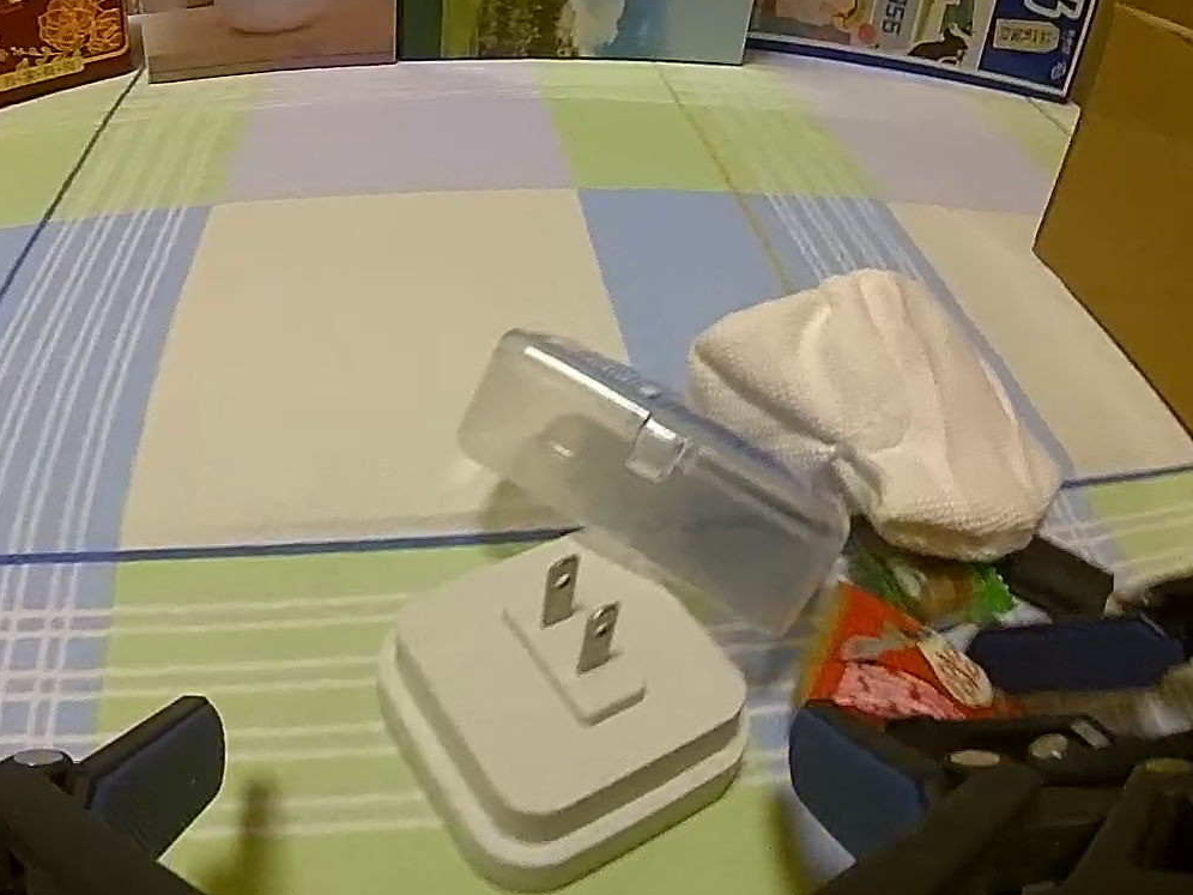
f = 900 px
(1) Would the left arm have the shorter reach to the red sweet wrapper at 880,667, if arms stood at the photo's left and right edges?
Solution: No
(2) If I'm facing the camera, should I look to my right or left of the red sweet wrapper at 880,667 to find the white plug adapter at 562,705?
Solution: Right
